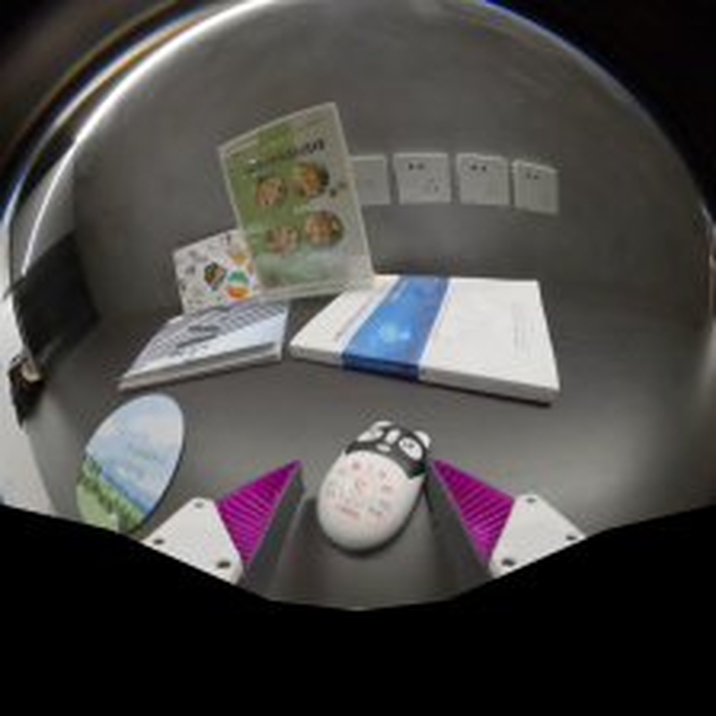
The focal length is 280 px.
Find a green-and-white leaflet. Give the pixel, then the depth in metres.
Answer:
(292, 183), 0.357 metres

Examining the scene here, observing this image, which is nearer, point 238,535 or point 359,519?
point 238,535

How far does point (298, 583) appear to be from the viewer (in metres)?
0.133

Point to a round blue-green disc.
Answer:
[129, 465]

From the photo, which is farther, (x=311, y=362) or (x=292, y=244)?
(x=292, y=244)

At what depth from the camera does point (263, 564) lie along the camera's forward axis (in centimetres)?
7.6

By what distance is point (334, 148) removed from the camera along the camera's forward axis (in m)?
0.314

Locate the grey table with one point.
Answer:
[592,321]

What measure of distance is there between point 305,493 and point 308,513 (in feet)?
0.058

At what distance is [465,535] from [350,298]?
0.366m

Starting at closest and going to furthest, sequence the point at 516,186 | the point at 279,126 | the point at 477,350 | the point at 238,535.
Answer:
the point at 238,535 < the point at 477,350 < the point at 279,126 < the point at 516,186

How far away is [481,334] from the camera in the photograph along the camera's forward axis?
292 mm

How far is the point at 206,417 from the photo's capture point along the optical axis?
276mm

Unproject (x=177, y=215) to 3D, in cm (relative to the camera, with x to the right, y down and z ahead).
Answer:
(-41.8, -32.6, 47.8)

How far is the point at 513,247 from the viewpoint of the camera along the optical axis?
16.35 inches

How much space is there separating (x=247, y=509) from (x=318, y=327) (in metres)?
0.273

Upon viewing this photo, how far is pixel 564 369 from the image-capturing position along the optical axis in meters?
0.257

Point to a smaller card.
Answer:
(212,273)

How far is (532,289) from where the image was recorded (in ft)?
1.133

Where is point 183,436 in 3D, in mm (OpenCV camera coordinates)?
(-191, 86, 252)

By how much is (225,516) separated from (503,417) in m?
0.229

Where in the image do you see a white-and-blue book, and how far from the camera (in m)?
(439,334), 0.305 m
